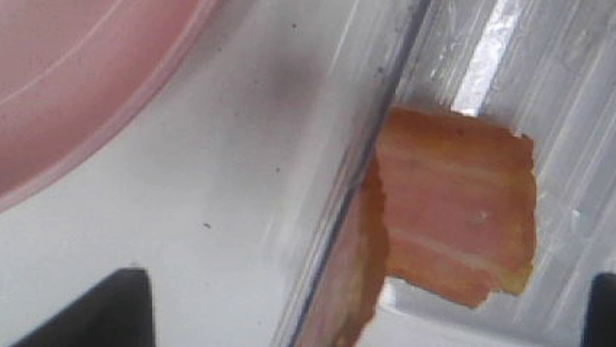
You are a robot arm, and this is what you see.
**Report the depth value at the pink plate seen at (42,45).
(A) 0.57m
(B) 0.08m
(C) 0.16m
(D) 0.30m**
C

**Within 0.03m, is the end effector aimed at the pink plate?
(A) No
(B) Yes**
A

